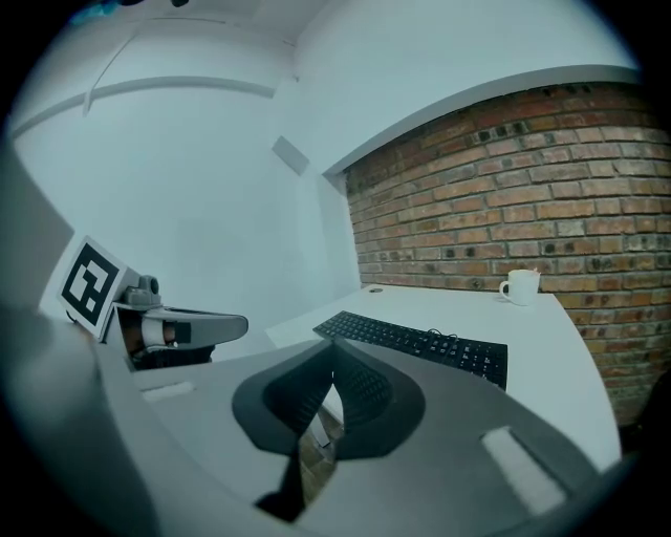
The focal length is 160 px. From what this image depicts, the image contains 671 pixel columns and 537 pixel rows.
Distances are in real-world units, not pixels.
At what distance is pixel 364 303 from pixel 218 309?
24.91 inches

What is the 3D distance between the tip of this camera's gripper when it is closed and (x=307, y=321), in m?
0.46

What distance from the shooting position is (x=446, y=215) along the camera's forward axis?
20.47 inches

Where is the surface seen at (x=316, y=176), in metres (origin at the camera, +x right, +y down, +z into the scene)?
(-0.099, -0.460, 0.787)

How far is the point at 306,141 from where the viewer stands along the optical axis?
2.458 ft

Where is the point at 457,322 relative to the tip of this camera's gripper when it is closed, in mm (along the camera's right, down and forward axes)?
(326, 102, 232)

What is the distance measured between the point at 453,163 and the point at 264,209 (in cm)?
83.7

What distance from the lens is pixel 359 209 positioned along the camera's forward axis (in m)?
0.85

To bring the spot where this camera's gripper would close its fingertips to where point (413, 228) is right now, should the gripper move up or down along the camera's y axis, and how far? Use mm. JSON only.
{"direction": "up", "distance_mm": 202}

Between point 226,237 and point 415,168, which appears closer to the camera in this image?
point 415,168

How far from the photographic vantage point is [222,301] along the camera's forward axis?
2.004 feet

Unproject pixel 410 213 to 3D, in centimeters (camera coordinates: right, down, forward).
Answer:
(32.6, -21.3, 63.1)

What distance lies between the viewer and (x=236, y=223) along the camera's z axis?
2.135 feet

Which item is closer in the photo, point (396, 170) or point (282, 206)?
point (396, 170)

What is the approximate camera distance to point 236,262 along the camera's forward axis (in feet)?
2.13

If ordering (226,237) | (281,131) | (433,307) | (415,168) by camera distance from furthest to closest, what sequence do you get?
(281,131) > (226,237) > (415,168) > (433,307)

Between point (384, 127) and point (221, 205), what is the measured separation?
0.76m

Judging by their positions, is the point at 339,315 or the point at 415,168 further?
the point at 415,168

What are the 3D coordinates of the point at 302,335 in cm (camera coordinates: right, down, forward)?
(-9.6, 21.6, 44.5)

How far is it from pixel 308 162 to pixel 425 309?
0.88 m

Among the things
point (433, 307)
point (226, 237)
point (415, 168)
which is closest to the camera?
point (433, 307)

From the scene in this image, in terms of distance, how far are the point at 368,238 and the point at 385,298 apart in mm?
347

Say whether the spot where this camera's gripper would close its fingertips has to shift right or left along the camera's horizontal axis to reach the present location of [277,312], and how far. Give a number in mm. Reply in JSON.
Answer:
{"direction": "left", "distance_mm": 278}

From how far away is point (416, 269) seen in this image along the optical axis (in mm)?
654

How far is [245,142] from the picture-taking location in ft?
2.16

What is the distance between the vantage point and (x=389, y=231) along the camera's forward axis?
0.73 metres

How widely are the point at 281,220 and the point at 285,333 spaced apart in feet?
1.78
